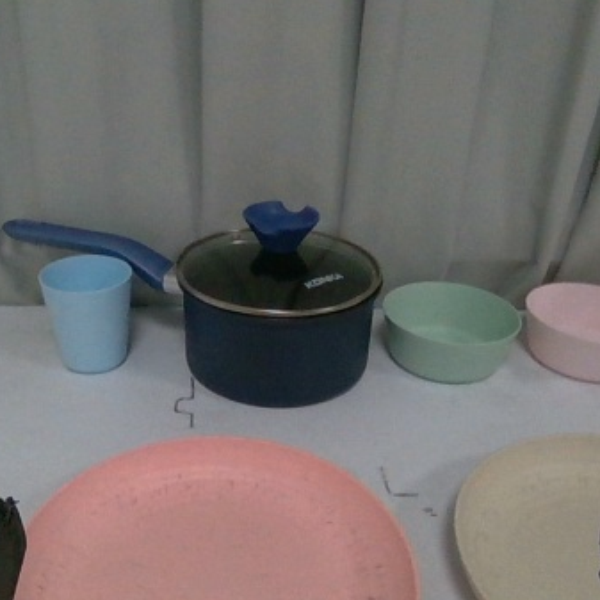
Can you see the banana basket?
No.

